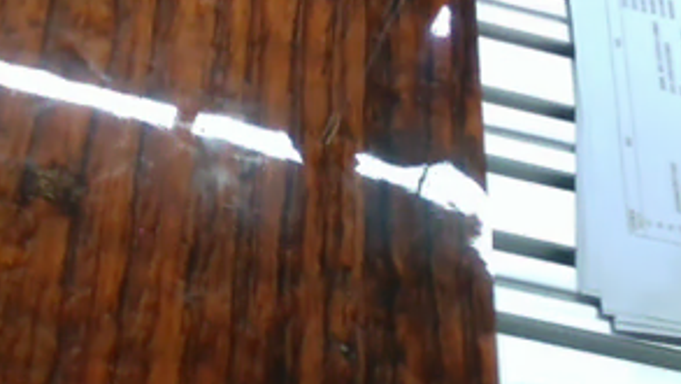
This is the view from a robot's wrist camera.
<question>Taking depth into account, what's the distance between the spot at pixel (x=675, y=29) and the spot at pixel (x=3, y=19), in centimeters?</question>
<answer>33.3 centimeters or so.</answer>
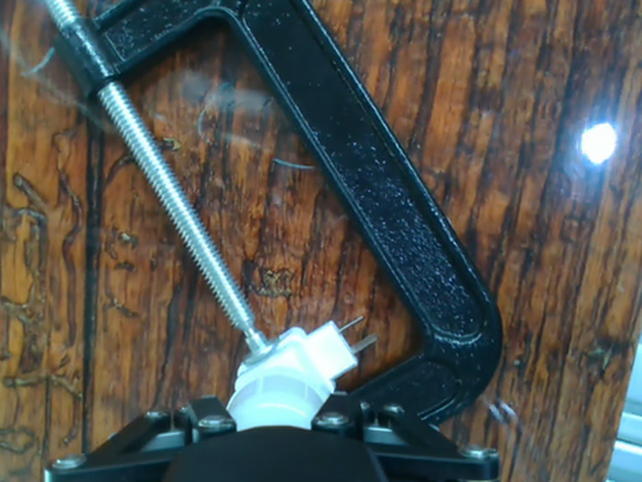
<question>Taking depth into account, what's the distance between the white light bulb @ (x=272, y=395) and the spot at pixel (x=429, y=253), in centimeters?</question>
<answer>14.9 centimeters or so.</answer>
